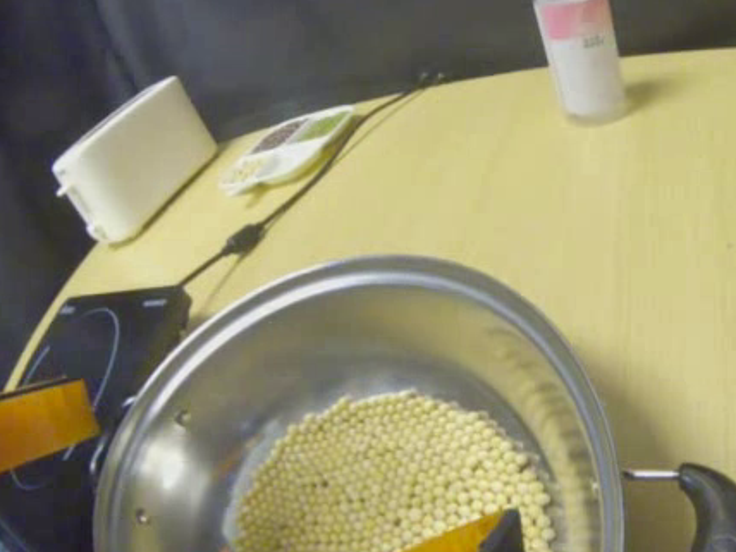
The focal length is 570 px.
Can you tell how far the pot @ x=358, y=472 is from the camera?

28.0 cm

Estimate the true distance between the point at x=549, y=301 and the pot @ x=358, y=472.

15.5 cm

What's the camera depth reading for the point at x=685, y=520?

18.1 cm

